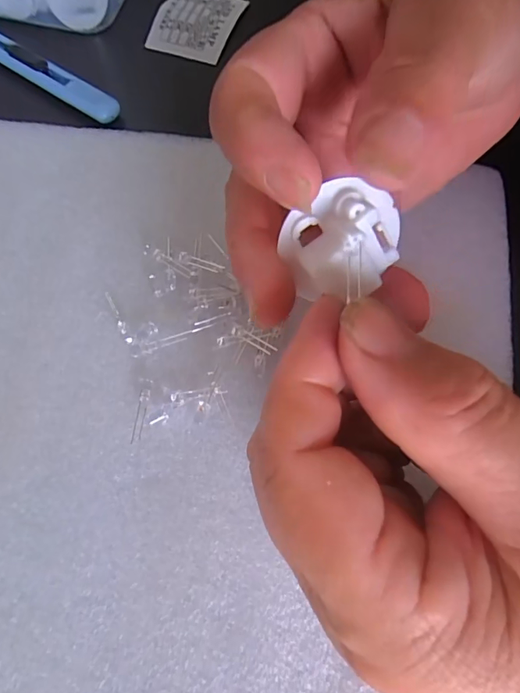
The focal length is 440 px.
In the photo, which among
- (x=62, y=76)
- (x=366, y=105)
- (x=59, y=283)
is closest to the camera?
(x=366, y=105)

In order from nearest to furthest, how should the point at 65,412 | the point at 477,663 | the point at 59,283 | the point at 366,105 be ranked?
the point at 477,663, the point at 366,105, the point at 65,412, the point at 59,283

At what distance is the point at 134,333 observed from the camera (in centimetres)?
17.4

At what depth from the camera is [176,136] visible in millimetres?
217

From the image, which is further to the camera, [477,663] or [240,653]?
[240,653]

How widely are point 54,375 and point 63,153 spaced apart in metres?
0.113

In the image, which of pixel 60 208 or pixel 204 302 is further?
pixel 60 208

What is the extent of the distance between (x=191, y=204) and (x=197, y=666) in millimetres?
180

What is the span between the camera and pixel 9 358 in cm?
17.1

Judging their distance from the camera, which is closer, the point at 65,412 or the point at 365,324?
the point at 365,324

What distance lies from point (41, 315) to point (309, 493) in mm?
144

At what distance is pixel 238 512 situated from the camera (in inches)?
5.98

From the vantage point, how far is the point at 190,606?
0.459ft

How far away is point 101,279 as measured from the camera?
0.187 m

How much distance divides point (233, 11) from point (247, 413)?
0.234 meters

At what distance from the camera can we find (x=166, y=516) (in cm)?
15.2

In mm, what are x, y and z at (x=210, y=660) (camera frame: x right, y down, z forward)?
(-16, 101, 134)

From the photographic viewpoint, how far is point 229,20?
257 mm

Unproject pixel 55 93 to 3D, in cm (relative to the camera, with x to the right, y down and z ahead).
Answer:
(-10.7, -13.1, 23.4)

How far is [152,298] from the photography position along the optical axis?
0.183 meters

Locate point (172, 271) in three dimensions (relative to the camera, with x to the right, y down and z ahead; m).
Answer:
(-0.037, -0.031, 0.185)

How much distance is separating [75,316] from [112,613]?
0.369 feet

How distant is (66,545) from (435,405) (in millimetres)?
131
